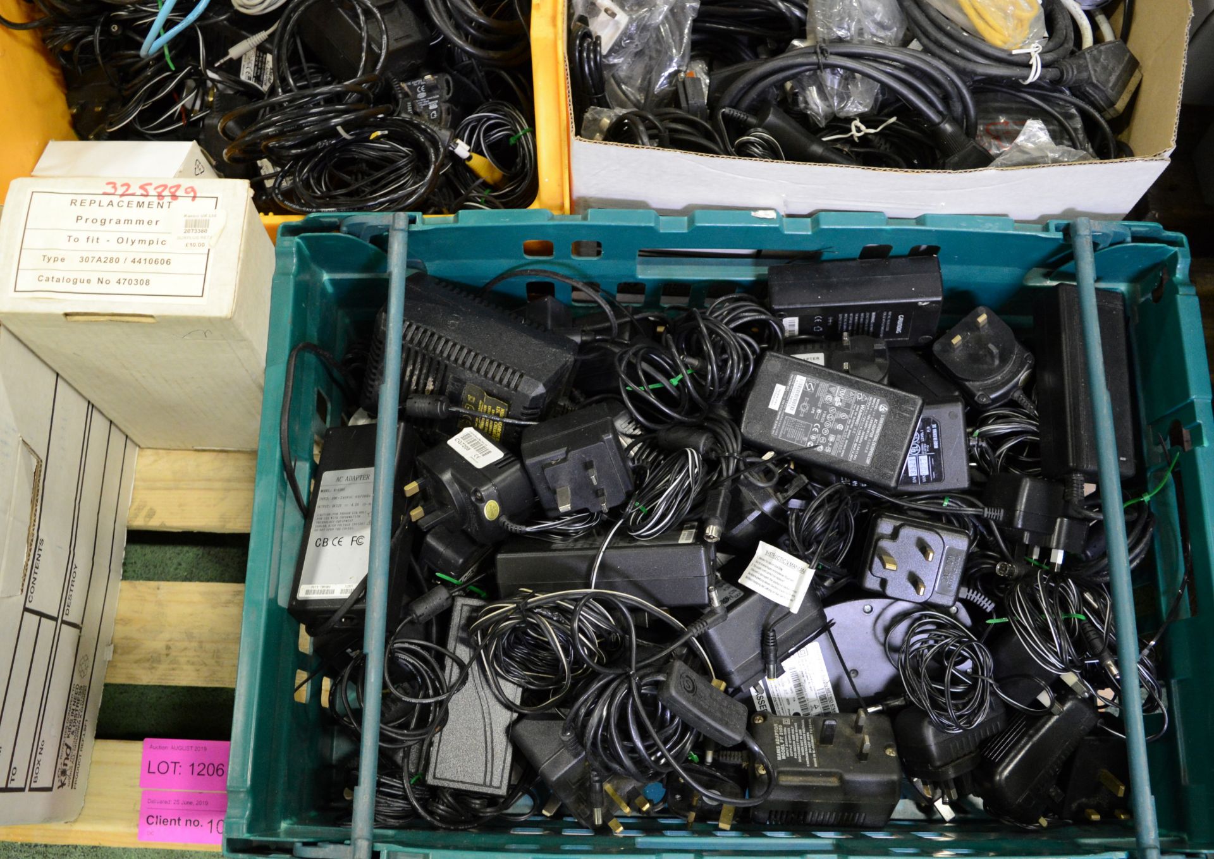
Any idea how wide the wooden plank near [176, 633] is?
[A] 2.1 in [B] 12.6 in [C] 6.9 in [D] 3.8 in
D
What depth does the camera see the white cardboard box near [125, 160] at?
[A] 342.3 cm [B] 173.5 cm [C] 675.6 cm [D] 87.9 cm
D
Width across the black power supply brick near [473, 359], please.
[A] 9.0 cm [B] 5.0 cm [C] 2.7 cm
A
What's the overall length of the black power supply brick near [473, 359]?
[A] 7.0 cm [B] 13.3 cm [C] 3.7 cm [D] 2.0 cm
B
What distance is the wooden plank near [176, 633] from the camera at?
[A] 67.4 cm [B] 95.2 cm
B
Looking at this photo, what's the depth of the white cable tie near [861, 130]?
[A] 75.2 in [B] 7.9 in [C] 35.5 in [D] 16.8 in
C
